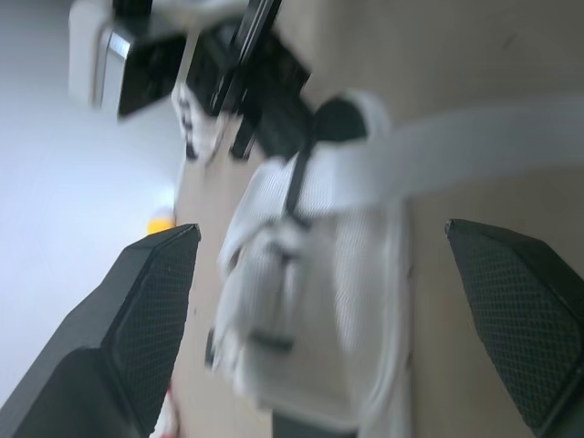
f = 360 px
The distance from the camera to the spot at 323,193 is 5.6 in.
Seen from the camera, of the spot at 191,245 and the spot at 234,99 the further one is the spot at 234,99.
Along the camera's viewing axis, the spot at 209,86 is 7.1 in out.
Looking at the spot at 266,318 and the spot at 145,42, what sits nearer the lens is the spot at 266,318.
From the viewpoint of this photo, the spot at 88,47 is 5.9 in away.
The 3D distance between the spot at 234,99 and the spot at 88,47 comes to 2.7 in.
